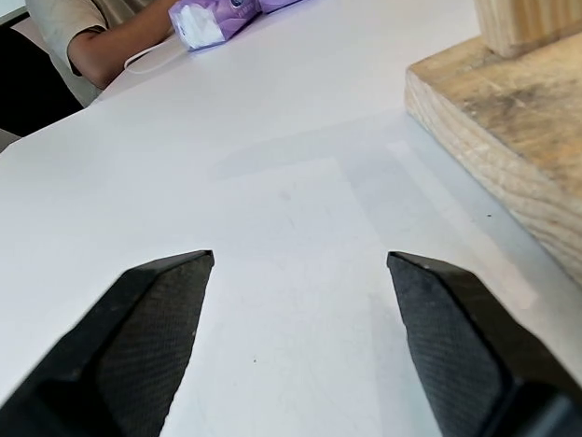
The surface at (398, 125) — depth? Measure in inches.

6 in

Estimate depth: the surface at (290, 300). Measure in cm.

12 cm

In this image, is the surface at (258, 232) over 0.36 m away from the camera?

no

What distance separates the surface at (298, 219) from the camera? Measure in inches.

6 in

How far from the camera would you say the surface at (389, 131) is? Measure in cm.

16 cm

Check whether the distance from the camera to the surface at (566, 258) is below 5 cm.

no

